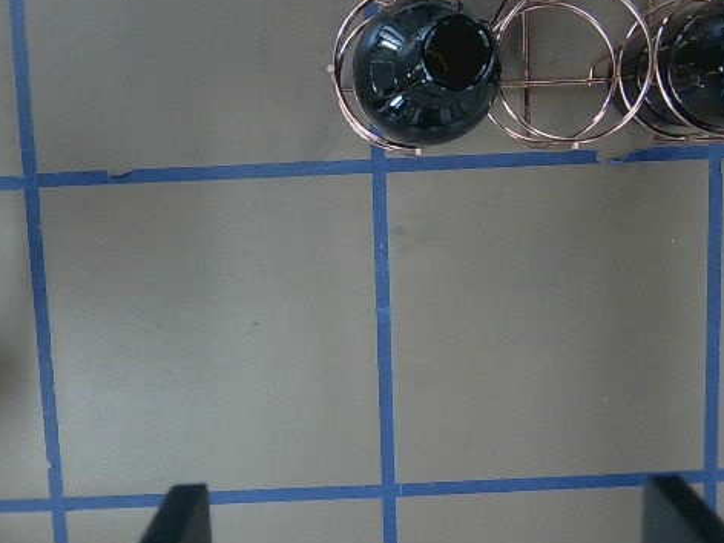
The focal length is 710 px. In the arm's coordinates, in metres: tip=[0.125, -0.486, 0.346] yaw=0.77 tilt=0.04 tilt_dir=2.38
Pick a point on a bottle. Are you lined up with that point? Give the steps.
Bottle: at (424, 66)
Going straight down, the gripper lands at: (388, 291)
Gap right in the image ≈ 0.008 m
Gap up in the image ≈ 0.112 m
Image right, in the arm's axes = (cos(yaw), sin(yaw)) = (cos(0.77), sin(0.77)) = (0.718, 0.696)
Image up, in the arm's axes = (-sin(yaw), cos(yaw)) = (-0.696, 0.718)
Move = gap right × image right + gap up × image up = 0.008 × (0.718, 0.696) + 0.112 × (-0.696, 0.718) = (-0.072, 0.086) m
New position = tip + move = (0.125, -0.486) + (-0.072, 0.086) = (0.053, -0.400) m
Distance to move = √((-0.072)² + 0.086²) = 0.112 m
Lined up (within 0.02 m)? 0.112 ≥ 0.02, so no
